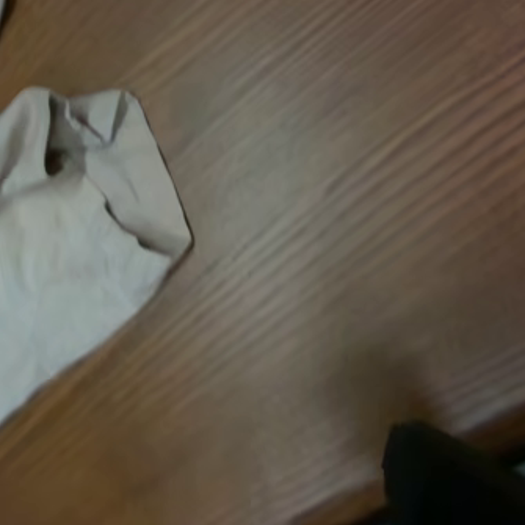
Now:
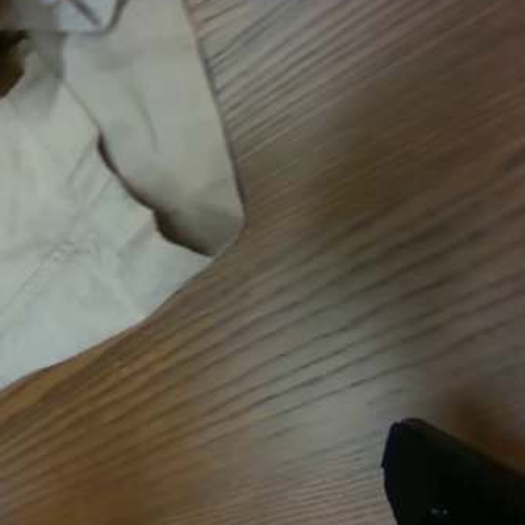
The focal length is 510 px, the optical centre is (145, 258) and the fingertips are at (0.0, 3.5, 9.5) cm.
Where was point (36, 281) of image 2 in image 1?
[69, 296]
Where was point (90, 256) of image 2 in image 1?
[101, 273]
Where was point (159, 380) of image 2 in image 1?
[151, 361]
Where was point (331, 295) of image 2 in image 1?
[249, 282]
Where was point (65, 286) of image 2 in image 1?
[87, 296]
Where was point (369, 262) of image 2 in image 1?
[268, 257]
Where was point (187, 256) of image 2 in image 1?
[157, 259]
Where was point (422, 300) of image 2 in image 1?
[303, 278]
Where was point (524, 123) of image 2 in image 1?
[329, 168]
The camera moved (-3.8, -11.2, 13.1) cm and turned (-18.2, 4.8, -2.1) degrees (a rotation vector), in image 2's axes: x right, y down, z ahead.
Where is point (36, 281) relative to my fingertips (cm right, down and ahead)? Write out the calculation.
Same point in image 1: (69, 296)
Lens distortion: small
With the camera's turn undone = (69, 296) rotated by (18.2, -4.8, 2.1) degrees = (23, 127)
Disparity in y = 127 − 281 = -154 px
Pixels from centre = 127 − 258 = -131 px
Depth = (focal length × move down − pixels from centre × move ahead) / disparity = (510 × (-11.2) − (-131) × 13.1) / (-154) = (-5712 − (-1716.1)) / (-154) = -3995.9 / (-154) = 25.9 cm
Right of the camera = (x − centre x) × depth / focal length = (36 − 145) × 25.9 / 510 = -5.5 cm
Down from the camera = (y − centre y) × depth / focal length = (281 − 258) × 25.9 / 510 = 1.2 cm
From the fingertips = (right, down, depth) − fingertips = (-5.5, 1.2, 25.9) − (0.0, 3.5, 9.5) = (-5.5, -2.3, 16.4) cm
Between the fingers? no
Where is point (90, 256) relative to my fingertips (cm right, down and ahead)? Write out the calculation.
Same point in image 1: (101, 273)
Lens distortion: small
With the camera's turn undone = (101, 273) rotated by (18.2, -4.8, 2.1) degrees = (57, 103)
Disparity in y = 103 − 256 = -153 px
Pixels from centre = 103 − 258 = -155 px
Depth = (focal length × move down − pixels from centre × move ahead) / disparity = (510 × (-11.2) − (-155) × 13.1) / (-153) = (-5712 − (-2030.5)) / (-153) = -3681.5 / (-153) = 24.1 cm
Right of the camera = (x − centre x) × depth / focal length = (90 − 145) × 24.1 / 510 = -2.6 cm
Down from the camera = (y − centre y) × depth / focal length = (256 − 258) × 24.1 / 510 = -0.1 cm
From the fingertips = (right, down, depth) − fingertips = (-2.6, -0.1, 24.1) − (0.0, 3.5, 9.5) = (-2.6, -3.6, 14.6) cm
Between the fingers? no
